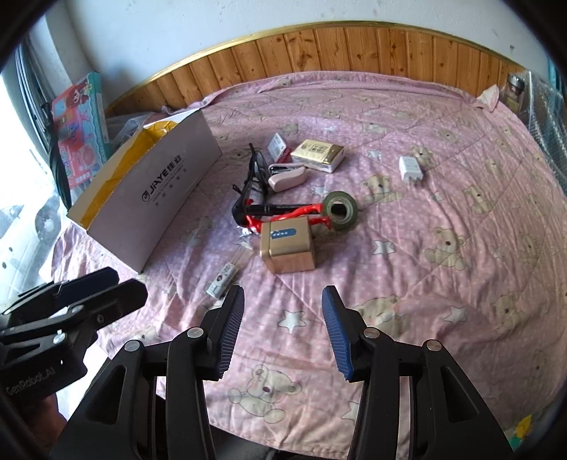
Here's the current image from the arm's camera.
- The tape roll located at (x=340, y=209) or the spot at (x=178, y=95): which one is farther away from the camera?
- The spot at (x=178, y=95).
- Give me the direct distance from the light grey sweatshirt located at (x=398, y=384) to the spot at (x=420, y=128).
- I'd need a view that shows the light grey sweatshirt, and this one doesn't.
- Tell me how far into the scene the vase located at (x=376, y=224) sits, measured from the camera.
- I don't see any vase in this image.
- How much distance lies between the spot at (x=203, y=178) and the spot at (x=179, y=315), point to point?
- 28.4 cm.
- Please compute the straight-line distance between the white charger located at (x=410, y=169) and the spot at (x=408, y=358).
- 30.2 cm.
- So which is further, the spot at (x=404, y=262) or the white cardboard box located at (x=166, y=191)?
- The white cardboard box located at (x=166, y=191).
